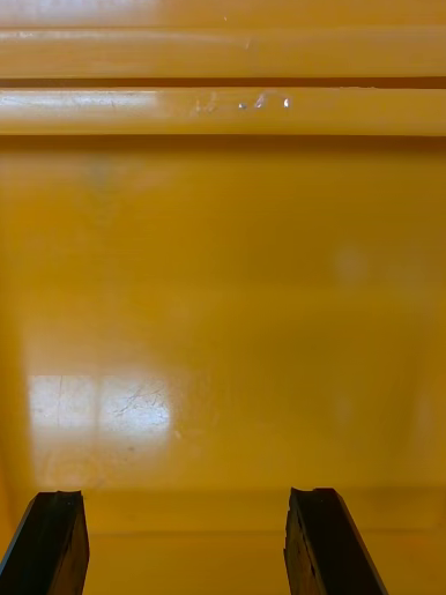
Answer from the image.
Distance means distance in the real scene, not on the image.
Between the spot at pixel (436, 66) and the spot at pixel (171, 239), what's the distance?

0.135 metres or so.

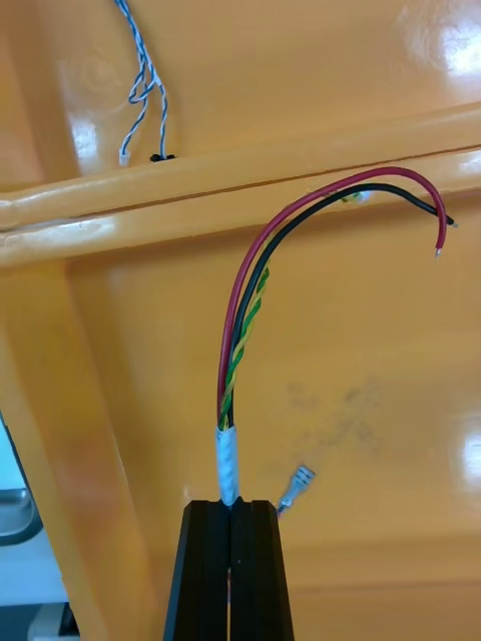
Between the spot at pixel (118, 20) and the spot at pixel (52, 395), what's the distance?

0.201 metres or so.

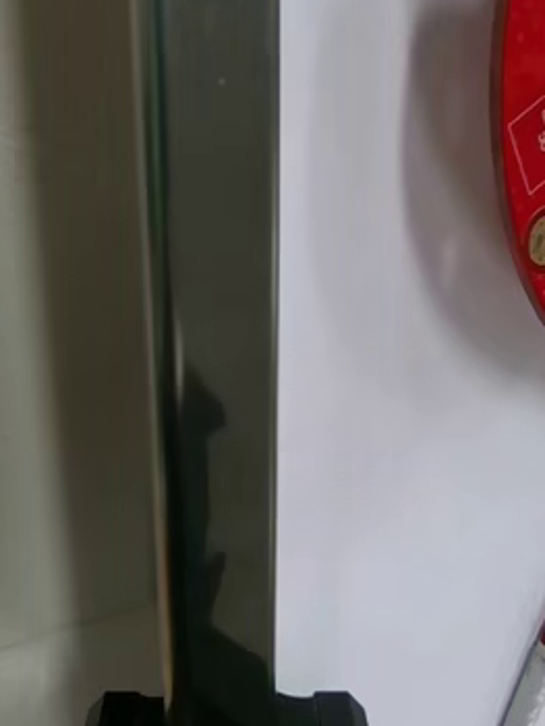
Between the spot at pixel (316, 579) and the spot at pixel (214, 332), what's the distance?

0.063 metres or so.

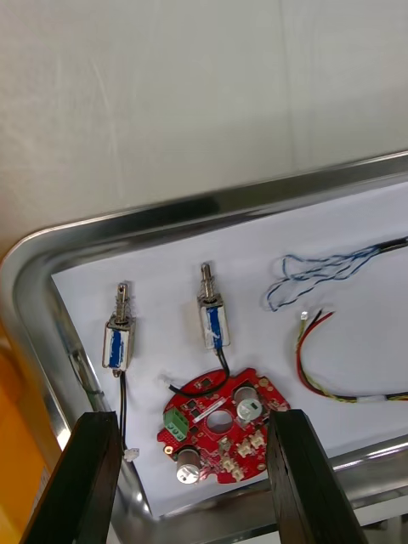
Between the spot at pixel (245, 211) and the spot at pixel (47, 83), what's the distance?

0.116 metres or so.

